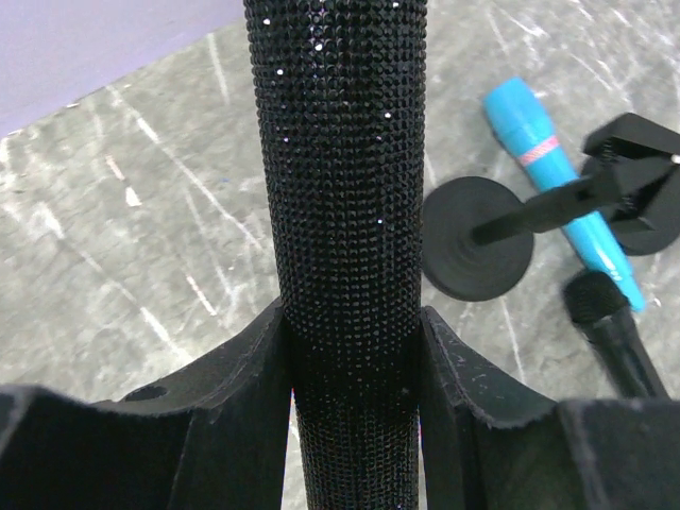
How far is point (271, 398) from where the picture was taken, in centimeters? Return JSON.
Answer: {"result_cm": 9.6}
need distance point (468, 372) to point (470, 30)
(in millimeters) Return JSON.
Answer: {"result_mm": 422}
